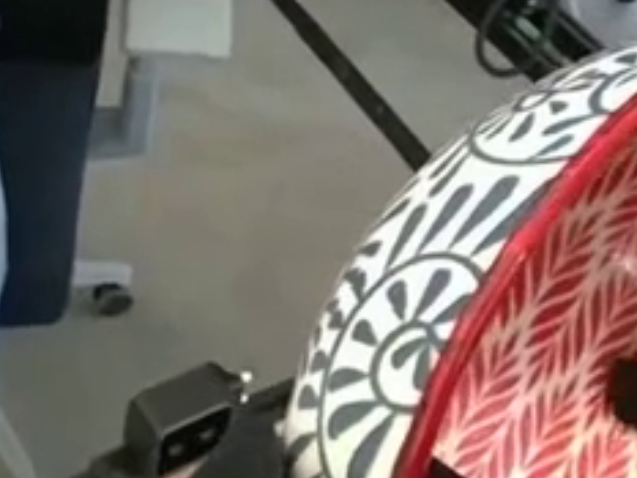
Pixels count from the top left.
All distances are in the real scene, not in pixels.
The vector from the point at 190,394 to the point at 632,88 has a length of 34 cm.
Comparing how far the point at 332,72 and the point at 190,394 are from the camera, the nearer is the point at 190,394.
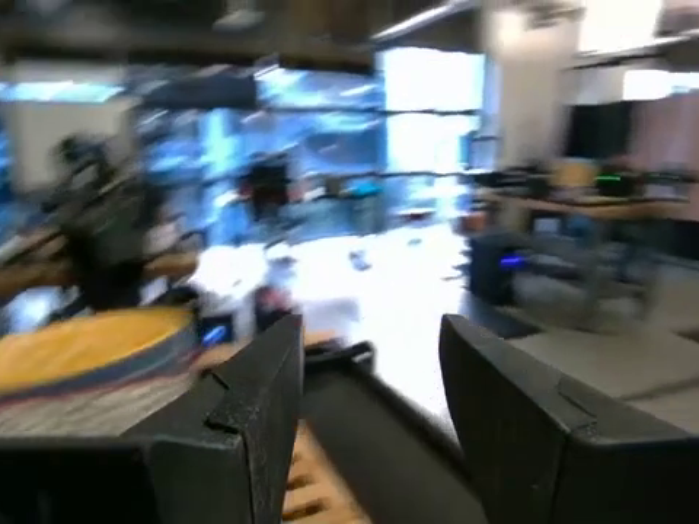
The vector from the point at 436,73 to the point at 449,456 has a length of 430 cm.
Comparing how far the point at 640,89 and the point at 449,456 are from the camera, the nearer is the point at 449,456.
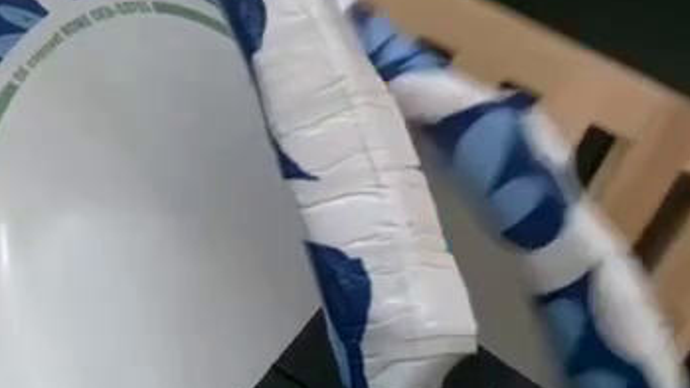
The vector from the point at 681,339 to the point at 418,26 has a length of 12 cm.
Comparing how far the point at 352,92 and the point at 681,339 are from the camera, the nearer is the point at 352,92.
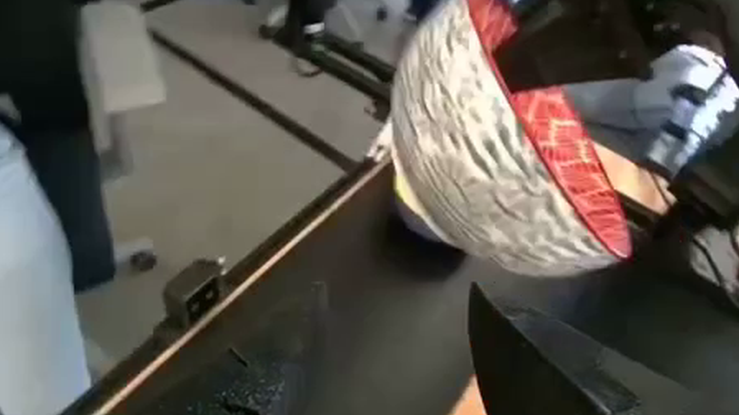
The vector from the point at 17,373 to the point at 685,247 has a length of 89 cm.
Comparing how far the point at 685,247 and the point at 35,45 are from the camera, the nearer is the point at 685,247.
